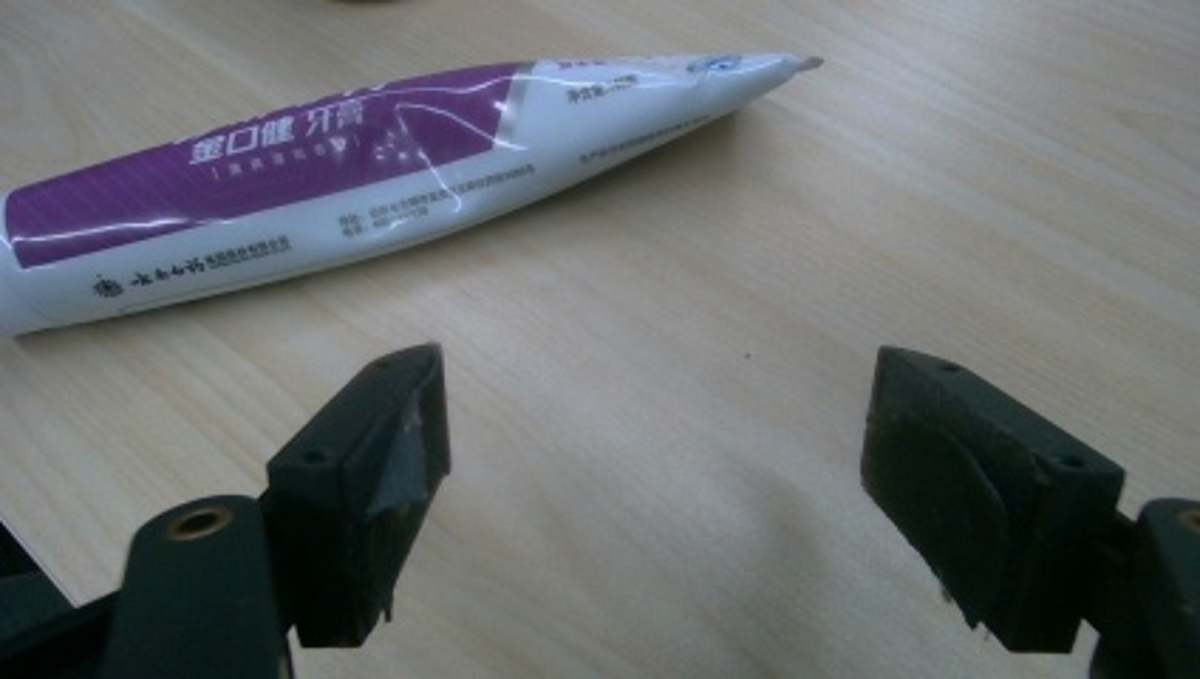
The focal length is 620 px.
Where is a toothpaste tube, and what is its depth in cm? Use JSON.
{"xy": [369, 162], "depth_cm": 13.7}
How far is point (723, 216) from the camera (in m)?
0.159
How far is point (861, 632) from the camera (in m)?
0.114
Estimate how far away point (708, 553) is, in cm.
12.1
